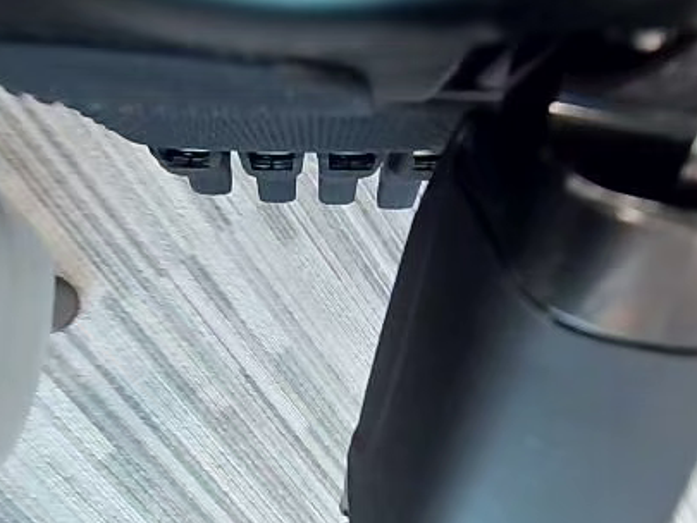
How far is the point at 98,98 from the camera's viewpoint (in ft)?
0.185

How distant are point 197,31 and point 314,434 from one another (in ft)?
2.074

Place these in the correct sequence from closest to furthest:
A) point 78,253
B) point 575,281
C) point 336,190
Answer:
1. point 575,281
2. point 336,190
3. point 78,253

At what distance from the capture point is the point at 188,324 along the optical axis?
0.561m

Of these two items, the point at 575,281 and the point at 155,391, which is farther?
the point at 155,391

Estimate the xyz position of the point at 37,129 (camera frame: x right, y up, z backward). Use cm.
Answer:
(-30.4, 12.9, -48.7)

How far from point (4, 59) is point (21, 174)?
0.527 meters

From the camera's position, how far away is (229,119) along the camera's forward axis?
0.203 feet

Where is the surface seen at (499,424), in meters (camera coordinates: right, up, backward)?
(0.014, -0.015, -0.048)

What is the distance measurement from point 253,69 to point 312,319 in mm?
575

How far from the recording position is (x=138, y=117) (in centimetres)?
6.3

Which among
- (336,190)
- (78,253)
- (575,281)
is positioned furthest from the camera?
(78,253)

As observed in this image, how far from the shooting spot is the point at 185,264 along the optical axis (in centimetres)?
55.3

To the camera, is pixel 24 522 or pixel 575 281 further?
pixel 24 522

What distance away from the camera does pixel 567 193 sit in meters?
0.042

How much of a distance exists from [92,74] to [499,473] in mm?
56

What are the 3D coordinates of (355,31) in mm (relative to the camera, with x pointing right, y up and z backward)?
(1, 20, -45)

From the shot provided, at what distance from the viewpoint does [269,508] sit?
2.037 feet

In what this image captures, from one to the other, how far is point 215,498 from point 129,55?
2.098 ft

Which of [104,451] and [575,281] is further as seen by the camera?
[104,451]

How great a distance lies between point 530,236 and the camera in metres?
0.044

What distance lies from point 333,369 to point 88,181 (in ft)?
1.142

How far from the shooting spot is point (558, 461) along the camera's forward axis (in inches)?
1.91
